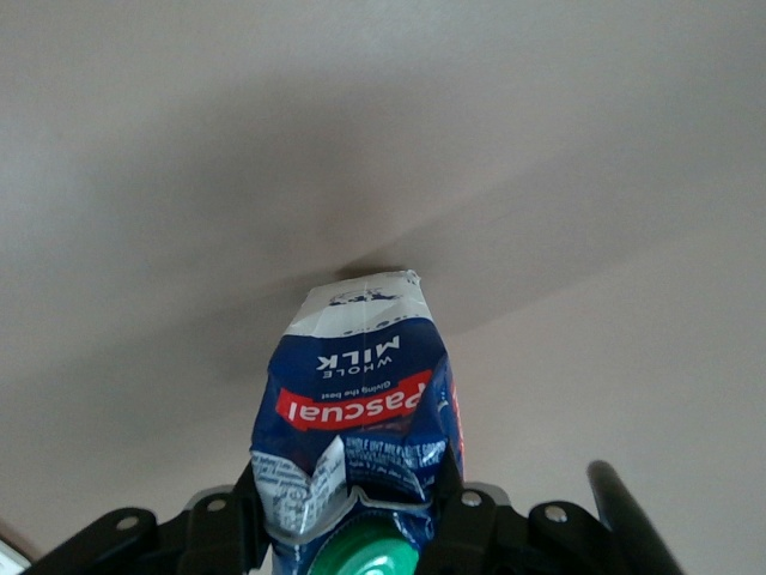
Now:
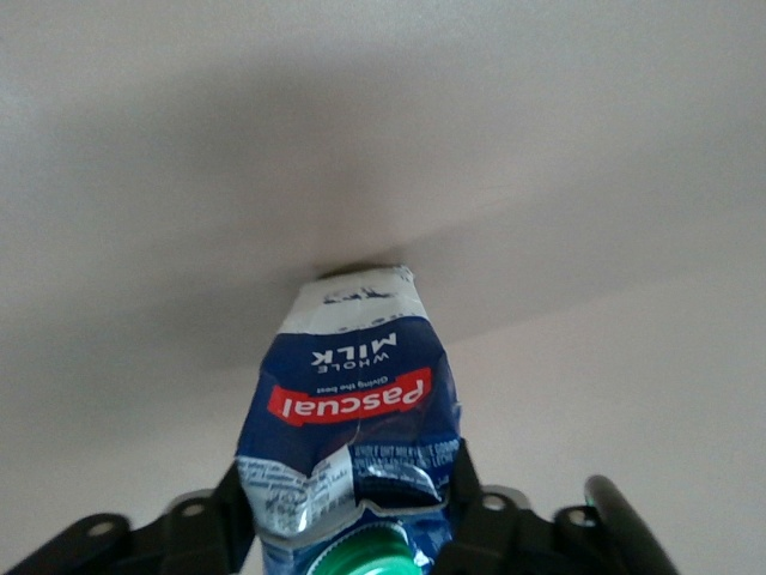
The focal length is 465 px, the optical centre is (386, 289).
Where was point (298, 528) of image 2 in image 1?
moved
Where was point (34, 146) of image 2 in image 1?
[93, 219]
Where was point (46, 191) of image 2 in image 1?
[105, 256]
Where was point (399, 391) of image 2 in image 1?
moved
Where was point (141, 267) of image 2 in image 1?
[193, 313]
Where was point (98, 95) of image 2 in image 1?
[144, 167]
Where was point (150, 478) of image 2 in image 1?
hidden
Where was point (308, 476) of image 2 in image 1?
moved
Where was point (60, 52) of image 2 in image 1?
[110, 136]
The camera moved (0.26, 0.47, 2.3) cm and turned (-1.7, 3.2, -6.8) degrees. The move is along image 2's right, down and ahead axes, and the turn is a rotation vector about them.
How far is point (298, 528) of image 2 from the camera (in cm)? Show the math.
Match in image 1: it moved, so can't triangulate
Estimated depth ≈ 11.8 cm
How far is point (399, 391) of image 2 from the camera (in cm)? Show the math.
Match in image 1: it moved, so can't triangulate
Estimated depth ≈ 15.2 cm
